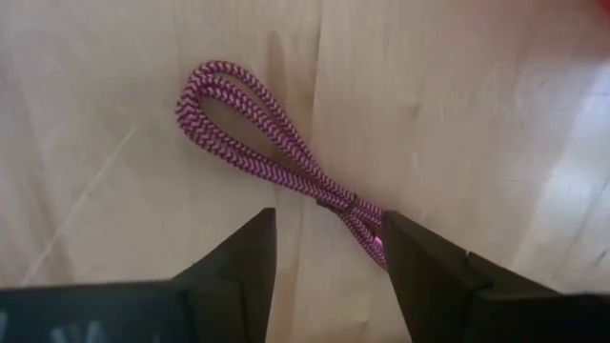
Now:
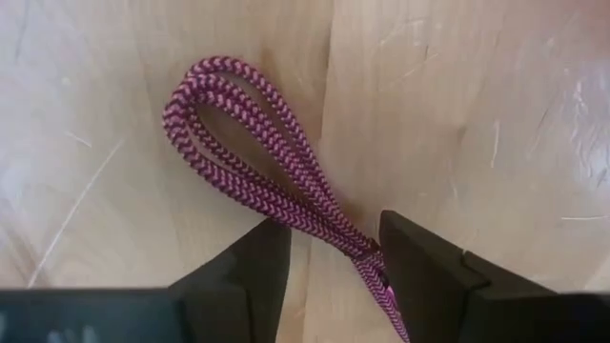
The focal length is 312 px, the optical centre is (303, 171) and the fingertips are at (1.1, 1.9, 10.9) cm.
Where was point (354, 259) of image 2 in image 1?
[341, 214]
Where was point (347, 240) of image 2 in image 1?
[333, 195]
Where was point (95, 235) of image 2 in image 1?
[114, 200]
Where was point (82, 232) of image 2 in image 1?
[102, 197]
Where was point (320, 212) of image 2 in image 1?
[308, 174]
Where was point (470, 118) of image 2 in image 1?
[421, 97]
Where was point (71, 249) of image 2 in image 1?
[90, 214]
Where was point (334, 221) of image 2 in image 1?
[319, 180]
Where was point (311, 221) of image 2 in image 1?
[302, 182]
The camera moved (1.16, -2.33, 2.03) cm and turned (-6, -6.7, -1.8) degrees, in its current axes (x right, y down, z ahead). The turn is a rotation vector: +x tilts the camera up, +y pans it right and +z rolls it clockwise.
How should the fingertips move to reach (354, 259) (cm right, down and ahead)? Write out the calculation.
Same point in image 1: (341, 214)
Lens distortion: small
Without the rotation = (341, 214) rotated by (6, 6.7, 1.8) degrees = (377, 183)
Disparity in y = 183 - 259 = -76 px
Pixels from centre = 183 - 171 = 12 px
Depth = (focal length · move down - pixels from centre · move ahead) / disparity = (312 · (-2.33) - 12 · 2.03) / (-76) = (-726.96 - 24.36) / (-76) = -751.32 / (-76) = 9.9 cm
Right of the camera = (x - centre x) · depth / focal length = (354 - 303) · 9.9 / 312 = 1.6 cm
Down from the camera = (y - centre y) · depth / focal length = (259 - 171) · 9.9 / 312 = 2.8 cm
From the fingertips = (right, down, depth) - fingertips = (1.6, 2.8, 9.9) - (1.1, 1.9, 10.9) = (0.5, 0.9, -1.0) cm
Is that point where the fingertips would close? yes
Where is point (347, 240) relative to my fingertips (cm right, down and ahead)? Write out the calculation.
Same point in image 1: (333, 195)
Lens distortion: small
Without the rotation = (333, 195) rotated by (6, 6.7, 1.8) degrees = (370, 164)
Disparity in y = 164 - 240 = -76 px
Pixels from centre = 164 - 171 = -7 px
Depth = (focal length · move down - pixels from centre · move ahead) / disparity = (312 · (-2.33) - (-7) · 2.03) / (-76) = (-726.96 - (-14.21)) / (-76) = -712.75 / (-76) = 9.4 cm
Right of the camera = (x - centre x) · depth / focal length = (347 - 303) · 9.4 / 312 = 1.3 cm
Down from the camera = (y - centre y) · depth / focal length = (240 - 171) · 9.4 / 312 = 2.1 cm
From the fingertips = (right, down, depth) - fingertips = (1.3, 2.1, 9.4) - (1.1, 1.9, 10.9) = (0.2, 0.2, -1.5) cm
Is that point where the fingertips would close? yes
